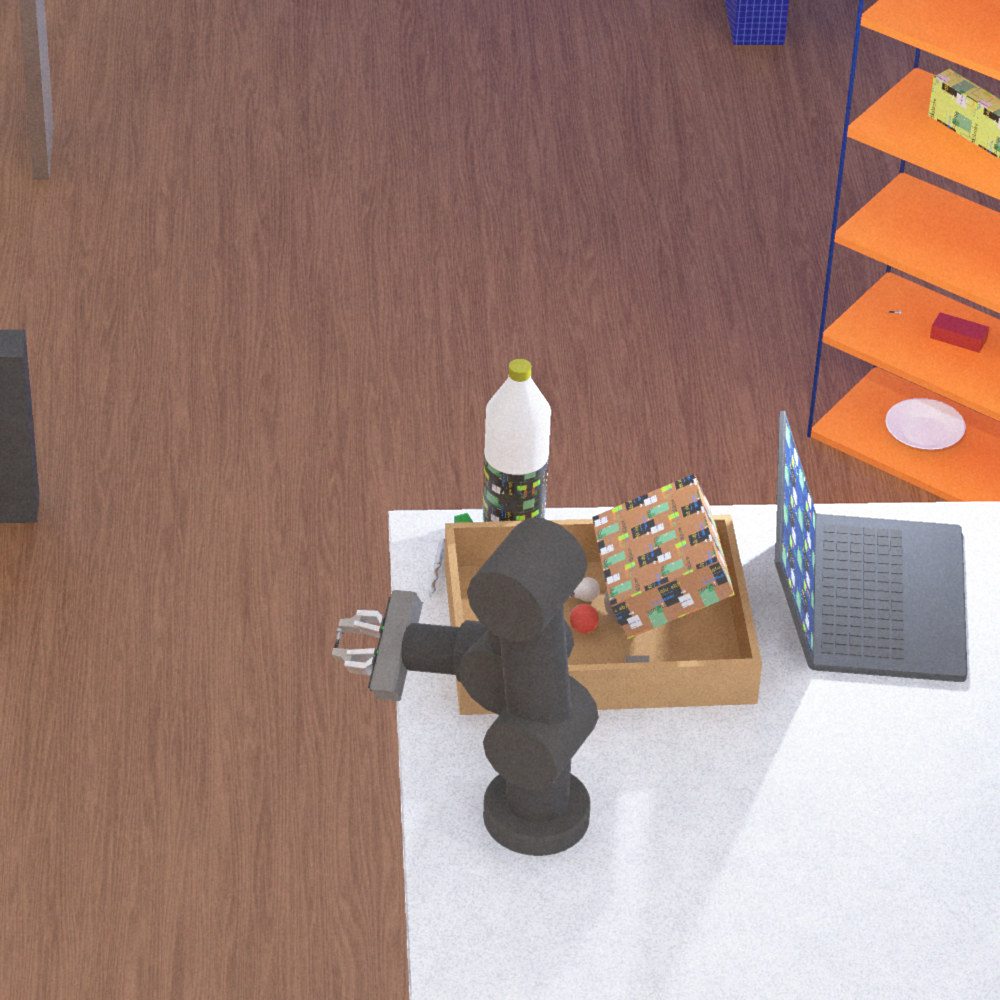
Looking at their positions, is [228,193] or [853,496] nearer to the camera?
[853,496]

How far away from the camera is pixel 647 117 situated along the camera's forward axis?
22.478ft

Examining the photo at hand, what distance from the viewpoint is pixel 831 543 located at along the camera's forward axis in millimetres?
4567

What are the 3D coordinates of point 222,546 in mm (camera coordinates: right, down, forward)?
(-497, 83, 5798)

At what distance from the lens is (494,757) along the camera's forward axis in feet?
13.287

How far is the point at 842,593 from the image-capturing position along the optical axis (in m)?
4.490

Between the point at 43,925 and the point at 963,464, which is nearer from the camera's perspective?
the point at 43,925

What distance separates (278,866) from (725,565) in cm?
122.4

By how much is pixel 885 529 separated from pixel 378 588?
137.1 cm

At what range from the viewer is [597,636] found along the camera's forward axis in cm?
442.5

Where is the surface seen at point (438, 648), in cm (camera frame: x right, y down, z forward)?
(-7.7, 18.7, 408.2)

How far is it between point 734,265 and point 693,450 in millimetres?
584

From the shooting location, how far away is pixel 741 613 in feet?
14.381

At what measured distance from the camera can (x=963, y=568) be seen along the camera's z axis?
4539 millimetres

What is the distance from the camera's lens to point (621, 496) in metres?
5.932

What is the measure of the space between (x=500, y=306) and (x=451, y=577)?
2008 millimetres

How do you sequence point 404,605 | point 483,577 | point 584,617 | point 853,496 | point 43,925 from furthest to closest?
point 853,496 > point 43,925 > point 584,617 > point 404,605 > point 483,577
